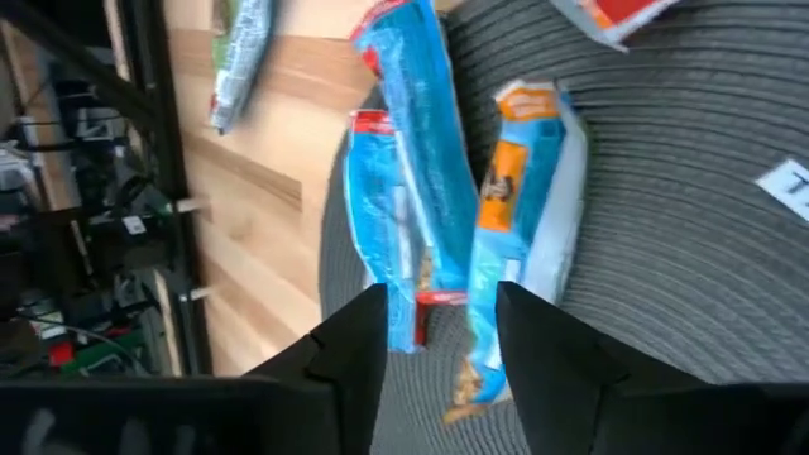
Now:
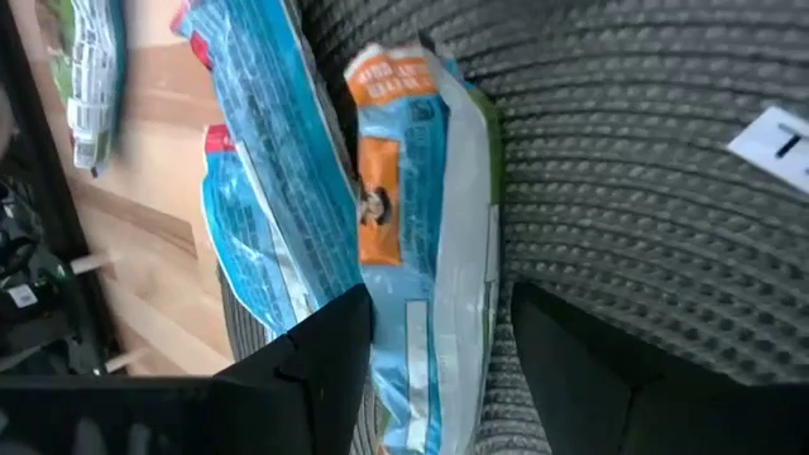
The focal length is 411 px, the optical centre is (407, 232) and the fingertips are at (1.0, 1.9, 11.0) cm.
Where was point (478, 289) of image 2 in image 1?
[558, 258]
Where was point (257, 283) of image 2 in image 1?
[376, 236]
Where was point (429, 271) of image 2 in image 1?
[527, 239]
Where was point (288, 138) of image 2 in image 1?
[431, 131]
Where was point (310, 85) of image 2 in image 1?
[452, 95]
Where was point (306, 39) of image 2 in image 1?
[450, 58]
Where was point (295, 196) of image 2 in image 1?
[432, 175]
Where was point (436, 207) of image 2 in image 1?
[542, 196]
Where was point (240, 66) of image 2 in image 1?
[407, 76]
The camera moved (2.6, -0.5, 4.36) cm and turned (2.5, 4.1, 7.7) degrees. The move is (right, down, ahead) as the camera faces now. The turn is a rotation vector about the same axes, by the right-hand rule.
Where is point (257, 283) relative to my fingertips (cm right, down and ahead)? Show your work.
Match in image 1: (376, 236)
Lens distortion: small
Corrected for the turn = (376, 236) rotated by (-2.5, -4.1, -7.7) degrees = (348, 260)
Disparity in x = 348 - 257 = 91 px
Pixels from centre = 348 - 407 = -59 px
Depth = (focal length * move right - pixels from centre * move ahead) / disparity = (411 * 2.6 - (-59) * 4.36) / 91 = (1068.6 - (-257.24)) / 91 = 1325.84 / 91 = 14.6 cm
Right of the camera = (x - centre x) * depth / focal length = (257 - 407) * 14.6 / 411 = -5.3 cm
Down from the camera = (y - centre y) * depth / focal length = (283 - 232) * 14.6 / 411 = 1.8 cm
From the fingertips = (right, down, depth) - fingertips = (-5.3, 1.8, 14.6) - (1.0, 1.9, 11.0) = (-6.3, -0.1, 3.6) cm
Between the fingers? no
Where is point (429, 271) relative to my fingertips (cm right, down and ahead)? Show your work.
Match in image 1: (527, 239)
Lens distortion: small
Corrected for the turn = (527, 239) rotated by (-2.5, -4.1, -7.7) degrees = (497, 243)
Disparity in x = 497 - 429 = 68 px
Pixels from centre = 497 - 407 = 90 px
Depth = (focal length * move right - pixels from centre * move ahead) / disparity = (411 * 2.6 - 90 * 4.36) / 68 = (1068.6 - 392.4) / 68 = 676.2 / 68 = 9.9 cm
Right of the camera = (x - centre x) * depth / focal length = (429 - 407) * 9.9 / 411 = 0.5 cm
Down from the camera = (y - centre y) * depth / focal length = (271 - 232) * 9.9 / 411 = 0.9 cm
From the fingertips = (right, down, depth) - fingertips = (0.5, 0.9, 9.9) - (1.0, 1.9, 11.0) = (-0.5, -1.0, -1.1) cm
Between the fingers? maybe
